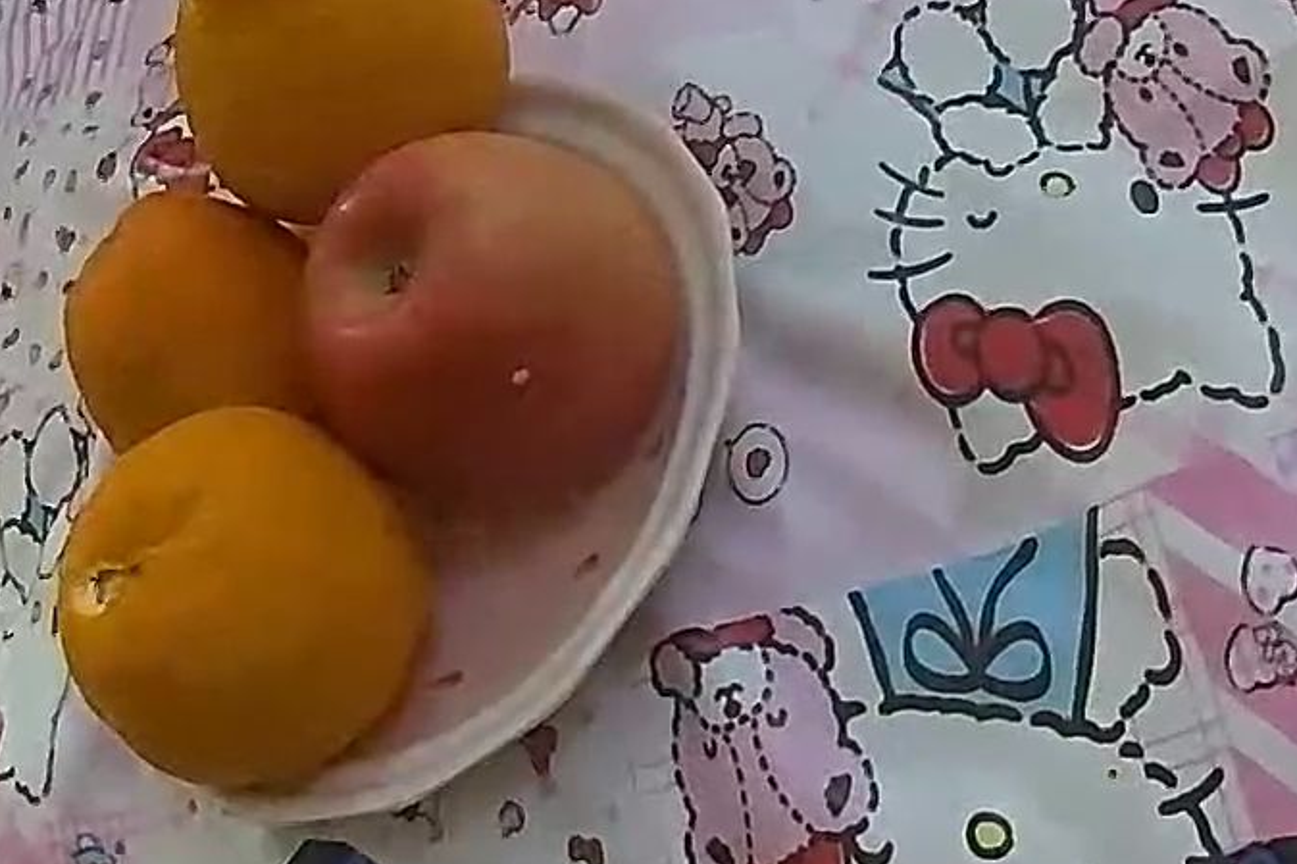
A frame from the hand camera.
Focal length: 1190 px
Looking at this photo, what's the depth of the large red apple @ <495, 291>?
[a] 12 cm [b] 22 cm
b
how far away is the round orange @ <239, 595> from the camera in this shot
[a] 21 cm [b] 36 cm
a
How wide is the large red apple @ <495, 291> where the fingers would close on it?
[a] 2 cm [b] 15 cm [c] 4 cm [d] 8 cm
d
